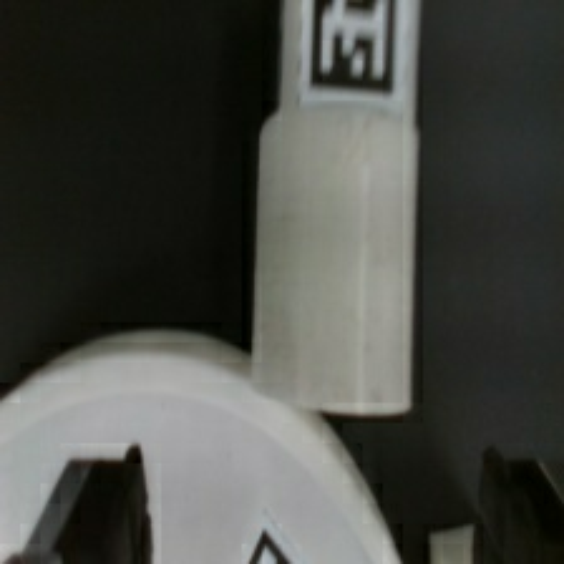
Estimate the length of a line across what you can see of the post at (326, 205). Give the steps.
Real size ≈ 3.8 cm
Edge pixels: (258, 204), (414, 208)
Size in the image = sqrt((414 - 258)^2 + (208 - 204)^2) = 156 px
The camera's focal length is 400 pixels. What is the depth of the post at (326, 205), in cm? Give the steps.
Distance = focal length * real size / size in the image = 400 * 3.8 / 156 = 9.7 cm
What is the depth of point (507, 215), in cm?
13.7
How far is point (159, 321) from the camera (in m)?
0.13
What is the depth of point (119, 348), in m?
0.12
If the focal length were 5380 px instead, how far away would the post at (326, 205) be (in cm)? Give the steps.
Distance = focal length * real size / size in the image = 5380 * 3.8 / 156 = 131.1 cm
